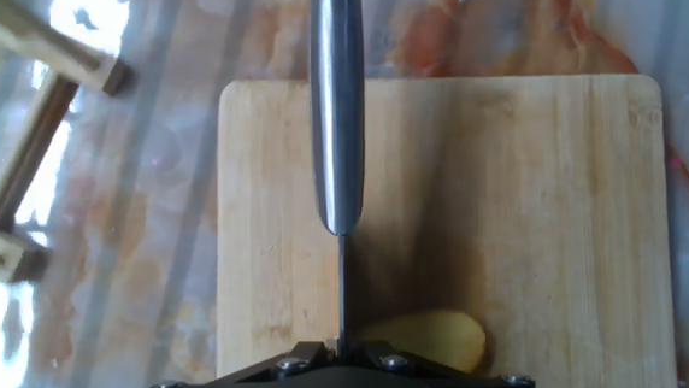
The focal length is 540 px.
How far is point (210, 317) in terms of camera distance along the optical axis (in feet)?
0.974

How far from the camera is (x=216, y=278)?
0.298m

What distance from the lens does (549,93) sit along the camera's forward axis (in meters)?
0.284

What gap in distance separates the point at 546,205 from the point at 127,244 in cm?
22.5

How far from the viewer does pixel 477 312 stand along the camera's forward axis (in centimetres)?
27.8

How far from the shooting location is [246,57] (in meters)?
0.306

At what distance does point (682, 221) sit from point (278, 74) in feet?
0.775

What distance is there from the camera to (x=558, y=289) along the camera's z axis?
0.912ft

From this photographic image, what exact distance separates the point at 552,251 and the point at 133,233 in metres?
0.224

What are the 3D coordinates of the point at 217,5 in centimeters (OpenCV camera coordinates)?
(-7.1, -10.6, 30.8)

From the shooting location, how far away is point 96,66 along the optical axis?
29.0 cm

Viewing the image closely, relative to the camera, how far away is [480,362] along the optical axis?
10.78 inches

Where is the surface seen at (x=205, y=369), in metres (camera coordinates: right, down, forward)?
(-0.075, 0.095, 0.295)

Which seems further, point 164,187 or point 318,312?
point 164,187

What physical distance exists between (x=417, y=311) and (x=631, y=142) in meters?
0.142

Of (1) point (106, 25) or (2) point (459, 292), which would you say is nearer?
(2) point (459, 292)

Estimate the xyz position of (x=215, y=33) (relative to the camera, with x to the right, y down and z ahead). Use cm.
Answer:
(-7.2, -9.0, 30.7)

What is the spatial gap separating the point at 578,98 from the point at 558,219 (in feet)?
0.212

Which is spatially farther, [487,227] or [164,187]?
[164,187]

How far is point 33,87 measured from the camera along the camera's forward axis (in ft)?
1.003
